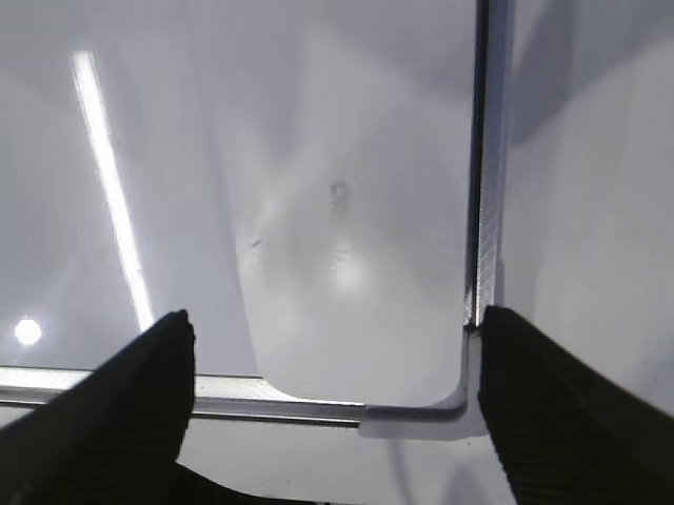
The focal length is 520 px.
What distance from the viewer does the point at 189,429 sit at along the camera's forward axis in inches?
9.12

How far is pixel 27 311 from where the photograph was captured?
0.205 meters

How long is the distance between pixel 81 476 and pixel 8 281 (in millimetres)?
160

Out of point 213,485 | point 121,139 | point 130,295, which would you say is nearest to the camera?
point 121,139

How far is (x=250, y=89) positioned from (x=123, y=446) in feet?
0.266

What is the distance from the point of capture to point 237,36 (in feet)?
0.399

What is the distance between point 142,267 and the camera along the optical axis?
18.9cm

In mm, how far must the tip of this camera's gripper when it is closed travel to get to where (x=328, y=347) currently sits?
31

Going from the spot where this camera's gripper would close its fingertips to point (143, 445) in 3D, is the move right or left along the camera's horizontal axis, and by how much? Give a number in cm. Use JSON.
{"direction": "left", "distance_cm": 3.4}

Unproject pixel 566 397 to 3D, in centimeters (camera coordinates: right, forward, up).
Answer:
(3.6, 8.2, -2.6)

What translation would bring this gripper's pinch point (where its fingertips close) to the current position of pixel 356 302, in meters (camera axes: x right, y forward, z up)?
(0.006, 0.020, 0.007)

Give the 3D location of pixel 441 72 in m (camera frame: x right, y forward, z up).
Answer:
(0.023, 0.116, 0.036)

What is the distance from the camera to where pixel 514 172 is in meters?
0.163

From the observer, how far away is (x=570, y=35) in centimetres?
14.5

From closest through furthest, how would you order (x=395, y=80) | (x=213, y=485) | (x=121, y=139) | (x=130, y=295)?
1. (x=395, y=80)
2. (x=121, y=139)
3. (x=130, y=295)
4. (x=213, y=485)

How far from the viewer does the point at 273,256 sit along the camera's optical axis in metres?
0.139

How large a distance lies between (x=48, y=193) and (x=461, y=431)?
16.8 cm

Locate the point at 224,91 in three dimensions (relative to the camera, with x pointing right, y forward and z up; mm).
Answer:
(-28, 126, 35)

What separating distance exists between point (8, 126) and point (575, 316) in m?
0.203

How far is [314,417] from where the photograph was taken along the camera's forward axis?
0.634 feet

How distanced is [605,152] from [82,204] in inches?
6.78

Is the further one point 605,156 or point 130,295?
point 130,295

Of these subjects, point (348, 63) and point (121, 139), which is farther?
point (121, 139)

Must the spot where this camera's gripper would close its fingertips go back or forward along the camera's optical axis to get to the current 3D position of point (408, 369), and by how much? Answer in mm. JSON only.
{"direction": "forward", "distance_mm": 30}

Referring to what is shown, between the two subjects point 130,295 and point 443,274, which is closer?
point 443,274

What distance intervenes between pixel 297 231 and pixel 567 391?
2.93 inches

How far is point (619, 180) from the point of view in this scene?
15.9 centimetres
